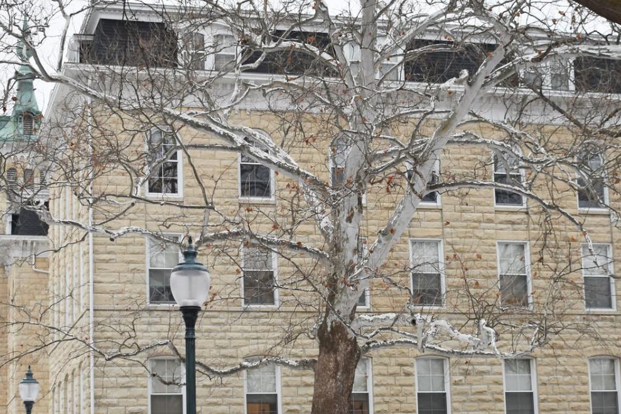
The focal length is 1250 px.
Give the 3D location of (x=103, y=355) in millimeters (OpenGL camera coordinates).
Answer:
(-4060, -2921, -24474)

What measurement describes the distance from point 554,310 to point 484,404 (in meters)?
12.8

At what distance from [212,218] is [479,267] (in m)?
8.19

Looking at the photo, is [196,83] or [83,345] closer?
[196,83]

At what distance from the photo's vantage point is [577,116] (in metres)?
29.7

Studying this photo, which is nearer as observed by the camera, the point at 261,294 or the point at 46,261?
the point at 261,294

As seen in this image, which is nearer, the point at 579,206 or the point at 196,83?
the point at 196,83

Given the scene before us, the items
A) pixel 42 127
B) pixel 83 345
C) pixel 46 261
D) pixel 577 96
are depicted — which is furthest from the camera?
pixel 46 261

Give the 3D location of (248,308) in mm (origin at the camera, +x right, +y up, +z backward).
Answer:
(-1713, -2840, -34795)

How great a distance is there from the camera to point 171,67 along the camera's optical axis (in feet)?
73.7

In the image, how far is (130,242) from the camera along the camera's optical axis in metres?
34.7

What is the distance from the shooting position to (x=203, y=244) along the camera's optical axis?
2177 centimetres

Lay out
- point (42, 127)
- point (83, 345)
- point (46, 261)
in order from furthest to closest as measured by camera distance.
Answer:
1. point (46, 261)
2. point (83, 345)
3. point (42, 127)

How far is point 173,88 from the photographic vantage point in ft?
75.6

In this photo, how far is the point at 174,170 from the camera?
35115 mm

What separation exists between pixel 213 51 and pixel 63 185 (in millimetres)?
3785

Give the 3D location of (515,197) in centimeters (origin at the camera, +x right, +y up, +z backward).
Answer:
(623, 29, -3800)

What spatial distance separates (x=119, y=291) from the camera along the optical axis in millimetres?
34424

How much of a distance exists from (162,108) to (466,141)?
5684 mm

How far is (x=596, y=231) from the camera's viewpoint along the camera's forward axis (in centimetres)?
3789

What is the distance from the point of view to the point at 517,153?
22354 millimetres

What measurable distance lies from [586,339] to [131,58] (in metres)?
18.8

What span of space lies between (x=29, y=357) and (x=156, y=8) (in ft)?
95.7
